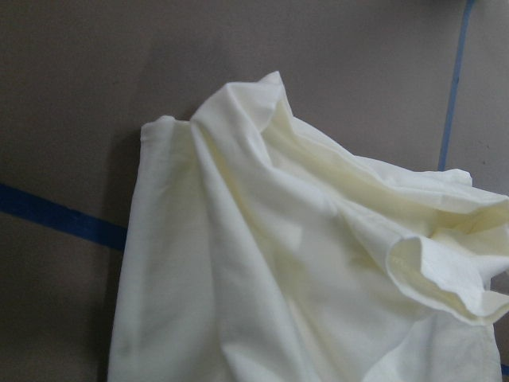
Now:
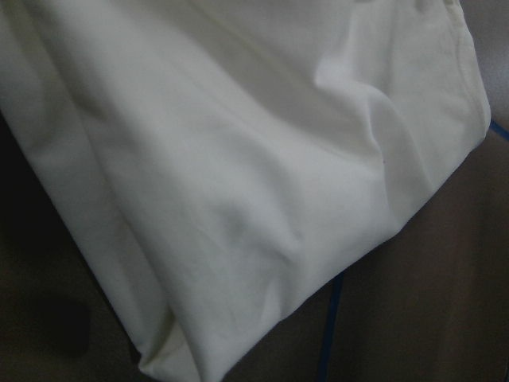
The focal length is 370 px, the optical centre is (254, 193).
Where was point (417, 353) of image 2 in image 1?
out of view
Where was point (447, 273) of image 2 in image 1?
out of view
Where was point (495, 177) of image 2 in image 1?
out of view
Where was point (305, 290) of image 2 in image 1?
out of view
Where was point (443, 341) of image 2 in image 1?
out of view
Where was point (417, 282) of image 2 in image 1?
out of view
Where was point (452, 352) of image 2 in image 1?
out of view
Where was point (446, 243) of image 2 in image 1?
out of view
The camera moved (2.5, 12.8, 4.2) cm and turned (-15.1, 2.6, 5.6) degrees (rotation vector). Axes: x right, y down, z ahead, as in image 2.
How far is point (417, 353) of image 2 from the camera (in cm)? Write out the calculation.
Match in image 1: out of view, so can't triangulate
Estimated depth ≈ 33.0 cm
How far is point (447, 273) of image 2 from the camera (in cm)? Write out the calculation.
Match in image 1: out of view, so can't triangulate
Estimated depth ≈ 35.6 cm
